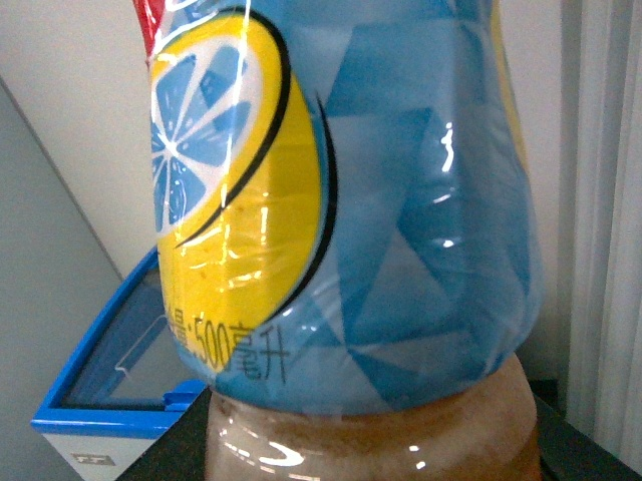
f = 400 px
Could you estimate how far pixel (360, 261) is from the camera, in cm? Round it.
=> Around 7 centimetres.
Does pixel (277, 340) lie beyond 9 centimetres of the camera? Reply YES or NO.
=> NO.
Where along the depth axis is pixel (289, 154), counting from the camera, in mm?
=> Around 67 millimetres.
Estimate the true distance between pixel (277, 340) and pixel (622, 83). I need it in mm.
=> Around 545 millimetres.
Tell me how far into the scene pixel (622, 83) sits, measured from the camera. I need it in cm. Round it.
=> Around 44 centimetres.
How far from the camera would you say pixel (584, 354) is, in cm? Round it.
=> Around 70 centimetres.
